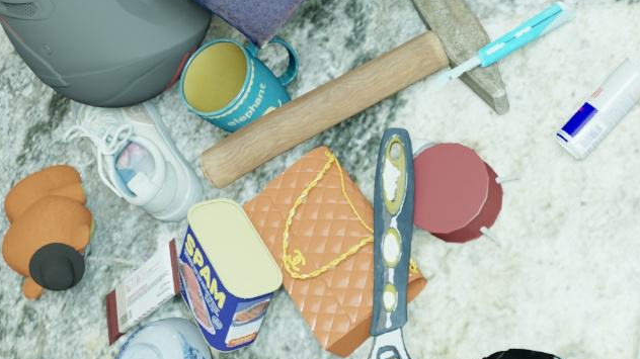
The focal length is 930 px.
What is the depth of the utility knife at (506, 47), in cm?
84.0
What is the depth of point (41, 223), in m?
0.970
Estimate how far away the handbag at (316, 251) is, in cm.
86.6
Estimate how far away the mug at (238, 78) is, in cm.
94.6
